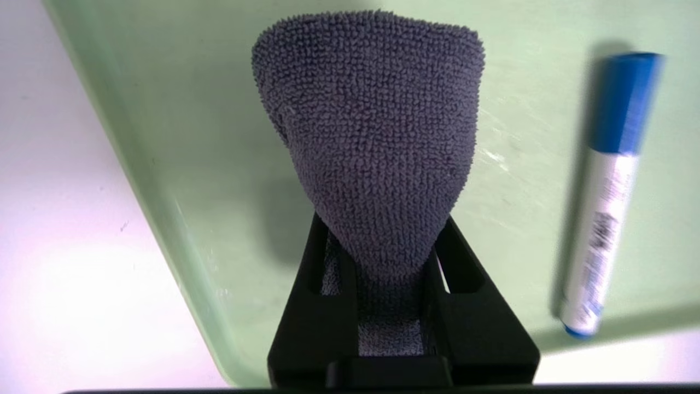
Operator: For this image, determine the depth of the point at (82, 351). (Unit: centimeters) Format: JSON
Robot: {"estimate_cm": 18.8}
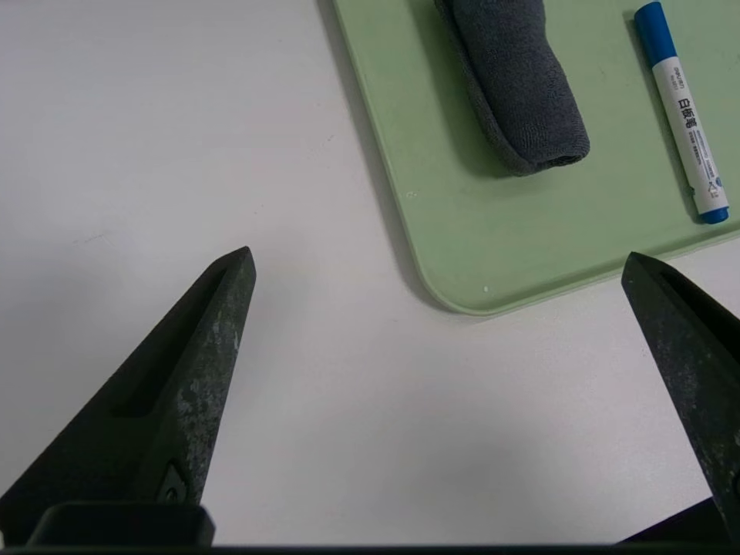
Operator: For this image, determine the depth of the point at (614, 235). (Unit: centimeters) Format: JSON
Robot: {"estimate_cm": 29.0}
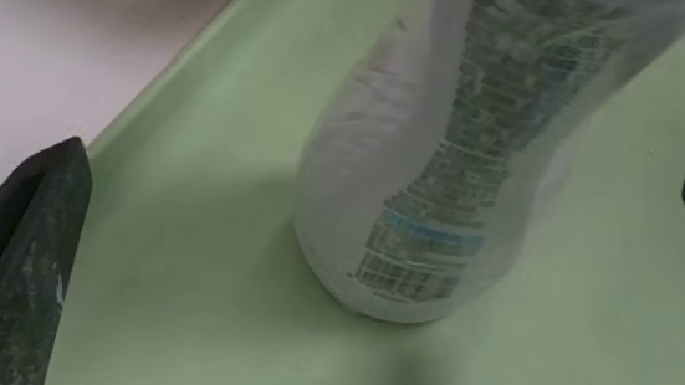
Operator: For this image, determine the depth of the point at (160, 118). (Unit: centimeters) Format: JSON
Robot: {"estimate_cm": 18.7}
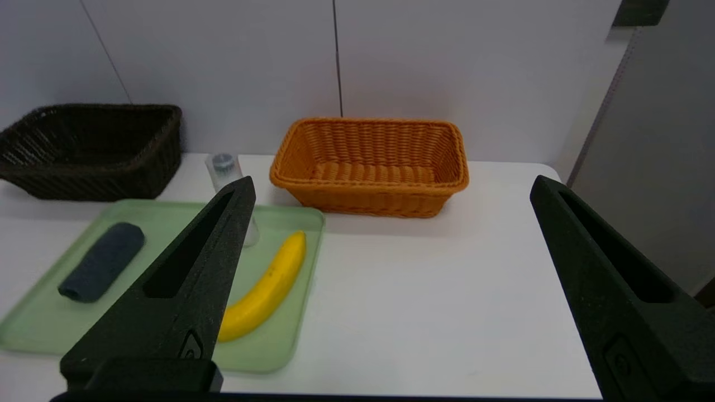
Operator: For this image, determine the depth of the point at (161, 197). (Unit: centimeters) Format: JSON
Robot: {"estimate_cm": 62.4}
